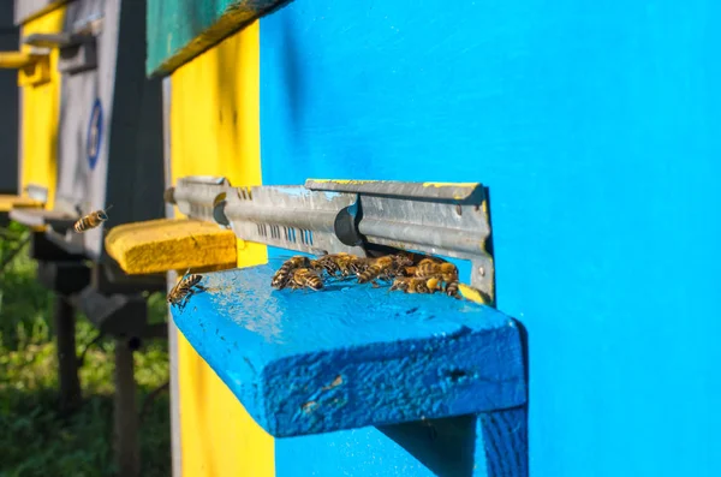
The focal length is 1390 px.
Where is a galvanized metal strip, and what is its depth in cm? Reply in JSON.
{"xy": [399, 189], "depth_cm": 43.5}
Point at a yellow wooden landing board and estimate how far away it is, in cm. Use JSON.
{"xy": [171, 245], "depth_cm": 63.5}
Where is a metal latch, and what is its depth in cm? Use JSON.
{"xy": [353, 219], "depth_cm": 47.5}
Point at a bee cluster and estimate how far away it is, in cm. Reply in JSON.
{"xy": [369, 273], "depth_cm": 44.7}
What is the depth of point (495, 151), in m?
0.399
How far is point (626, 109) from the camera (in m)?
0.351
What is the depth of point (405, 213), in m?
0.439
